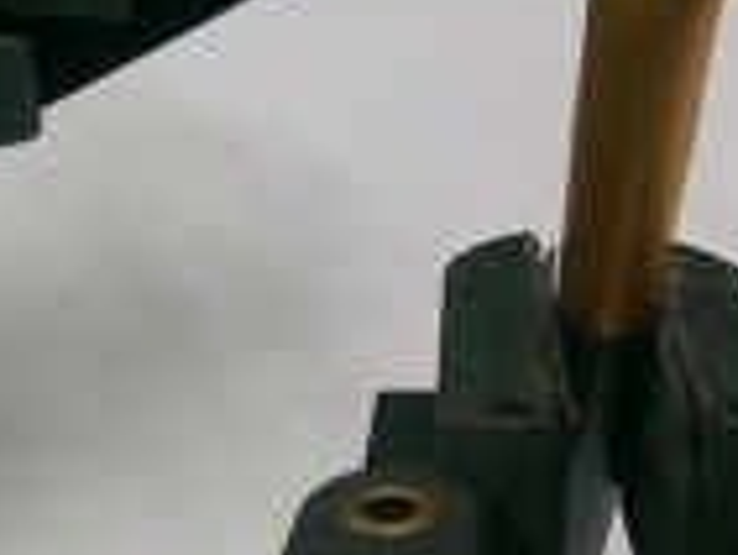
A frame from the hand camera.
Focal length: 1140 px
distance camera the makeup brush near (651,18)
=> about 0.077 m
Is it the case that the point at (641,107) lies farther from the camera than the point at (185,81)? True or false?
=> false
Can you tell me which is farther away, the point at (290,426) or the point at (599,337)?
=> the point at (290,426)
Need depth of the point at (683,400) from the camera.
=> about 0.082 m
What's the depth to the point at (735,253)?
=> about 0.321 m
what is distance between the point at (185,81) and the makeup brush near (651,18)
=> about 0.462 m
